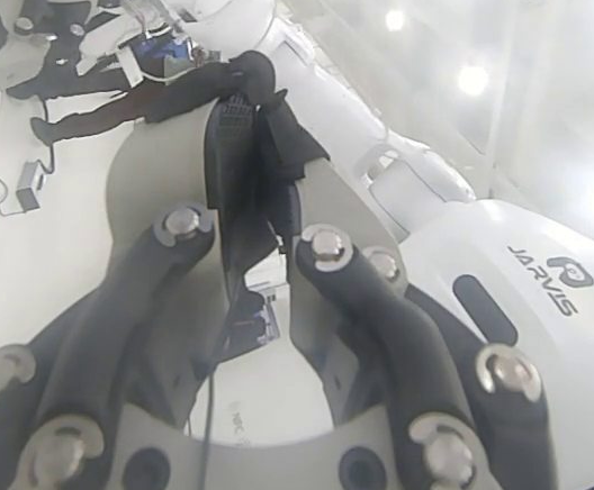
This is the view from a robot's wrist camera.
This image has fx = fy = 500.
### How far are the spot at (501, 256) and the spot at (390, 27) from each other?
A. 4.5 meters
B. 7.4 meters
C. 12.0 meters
B.

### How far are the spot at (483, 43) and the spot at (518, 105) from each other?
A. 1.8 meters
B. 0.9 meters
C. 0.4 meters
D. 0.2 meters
B.

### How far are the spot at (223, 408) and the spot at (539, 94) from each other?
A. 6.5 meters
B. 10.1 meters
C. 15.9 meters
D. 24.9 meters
A.

